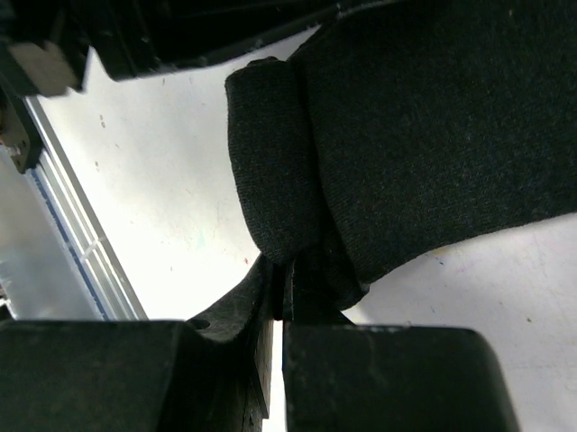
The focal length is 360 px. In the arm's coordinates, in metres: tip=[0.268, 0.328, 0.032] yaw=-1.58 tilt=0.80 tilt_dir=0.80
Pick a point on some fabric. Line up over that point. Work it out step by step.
Fabric: at (439, 103)
Spot straight below the gripper: (309, 242)
Offset right in the picture ≈ 0.054 m
Offset up in the picture ≈ 0.064 m
Picture right, in the arm's axes = (cos(yaw), sin(yaw)) = (cos(-1.58), sin(-1.58)) = (-0.009, -1.000)
Picture up, in the arm's axes = (-sin(yaw), cos(yaw)) = (1.000, -0.009)
Move = offset right × picture right + offset up × picture up = 0.054 × (-0.009, -1.000) + 0.064 × (1.000, -0.009) = (0.064, -0.055) m
Goal = tip + move = (0.268, 0.328) + (0.064, -0.055) = (0.332, 0.273) m
Distance to move = √(0.064² + (-0.055)²) = 0.084 m
Lined up before moving (within 0.02 m)? 0.084 ≥ 0.02, so no
